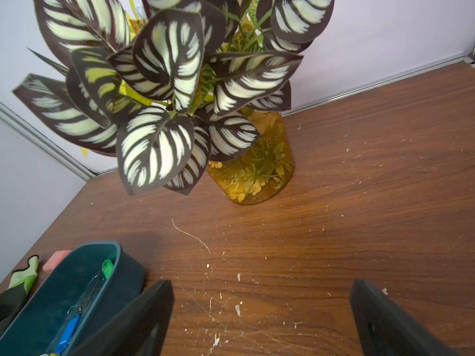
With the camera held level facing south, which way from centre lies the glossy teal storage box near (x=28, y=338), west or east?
east
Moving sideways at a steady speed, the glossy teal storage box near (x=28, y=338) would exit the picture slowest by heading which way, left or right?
right
